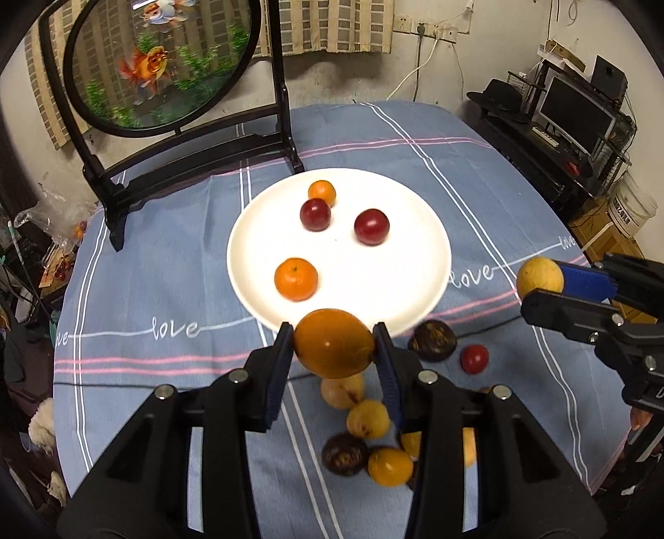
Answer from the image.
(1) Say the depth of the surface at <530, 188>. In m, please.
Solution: 0.381
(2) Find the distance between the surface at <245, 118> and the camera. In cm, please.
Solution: 33.3
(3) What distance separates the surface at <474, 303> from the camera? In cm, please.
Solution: 26.4
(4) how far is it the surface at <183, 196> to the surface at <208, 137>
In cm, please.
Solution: 19.9
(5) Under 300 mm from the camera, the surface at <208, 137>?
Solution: No.
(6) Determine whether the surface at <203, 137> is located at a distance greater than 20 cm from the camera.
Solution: Yes.
